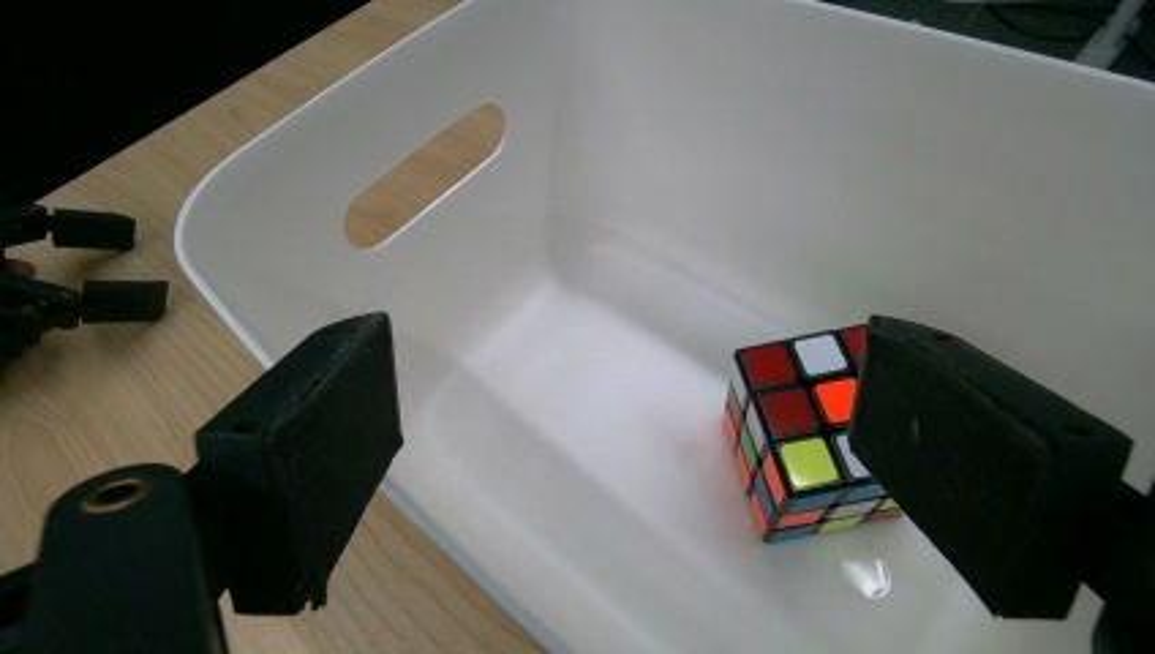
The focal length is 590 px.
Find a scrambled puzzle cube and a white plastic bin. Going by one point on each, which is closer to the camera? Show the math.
Scrambled puzzle cube: at (815, 494), depth ≈ 18.5 cm
White plastic bin: at (780, 170), depth ≈ 23.0 cm
Depths: 18.5 < 23.0
Closer to the camera: scrambled puzzle cube
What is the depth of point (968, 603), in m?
0.211
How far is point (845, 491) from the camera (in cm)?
18.8
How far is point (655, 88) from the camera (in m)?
0.242
